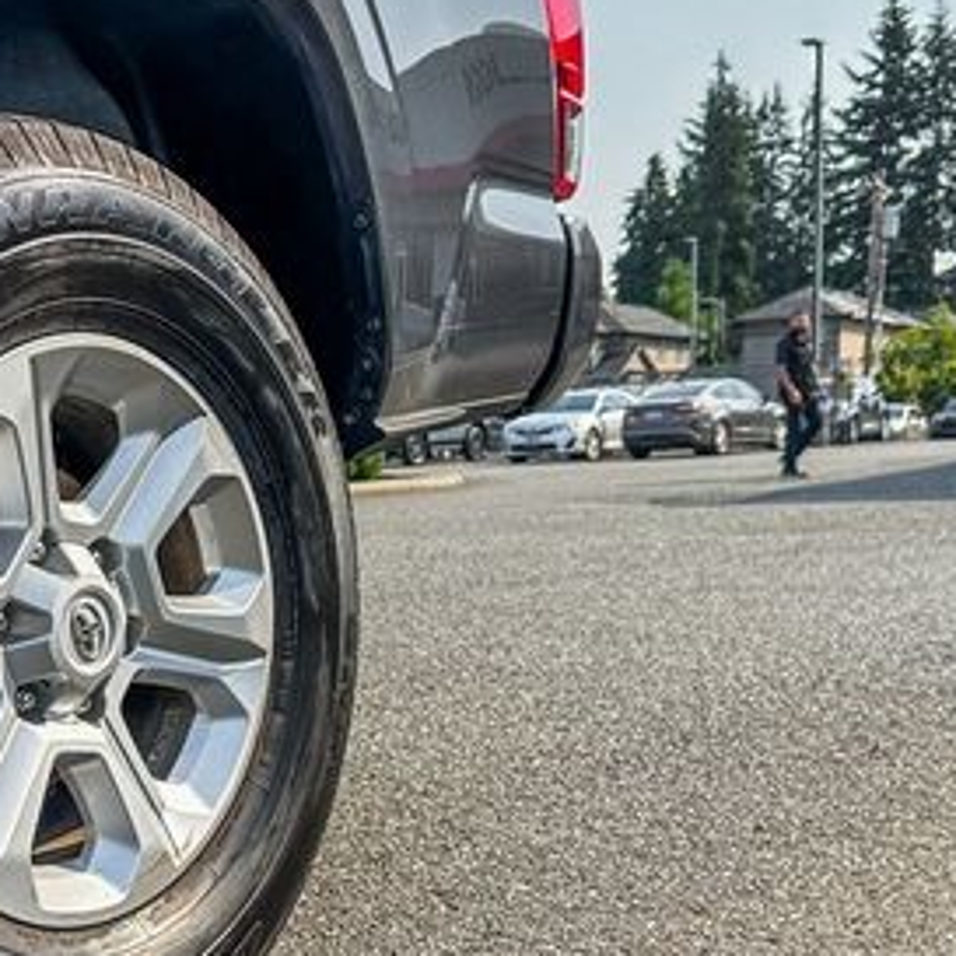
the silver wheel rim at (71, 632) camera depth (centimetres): 169
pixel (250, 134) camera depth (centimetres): 208
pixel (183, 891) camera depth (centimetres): 173
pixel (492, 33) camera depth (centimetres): 218
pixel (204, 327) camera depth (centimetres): 177
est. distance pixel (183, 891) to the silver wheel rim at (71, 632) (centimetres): 23
